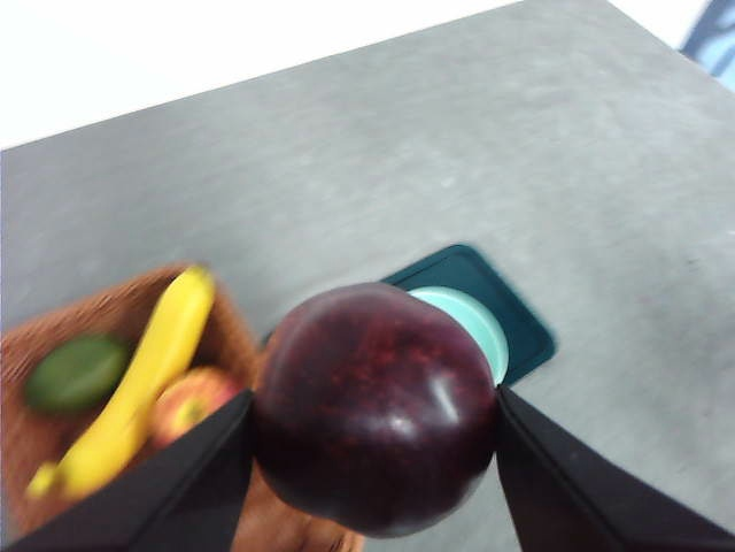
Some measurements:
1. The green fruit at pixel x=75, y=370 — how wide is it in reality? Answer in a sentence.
I'd say 5 centimeters.
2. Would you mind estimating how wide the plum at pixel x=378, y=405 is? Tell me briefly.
Probably around 5 centimeters.
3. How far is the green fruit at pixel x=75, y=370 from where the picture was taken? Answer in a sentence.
I'd estimate 41 centimeters.
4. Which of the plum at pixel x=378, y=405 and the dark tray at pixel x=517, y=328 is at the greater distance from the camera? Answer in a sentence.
It would be the dark tray.
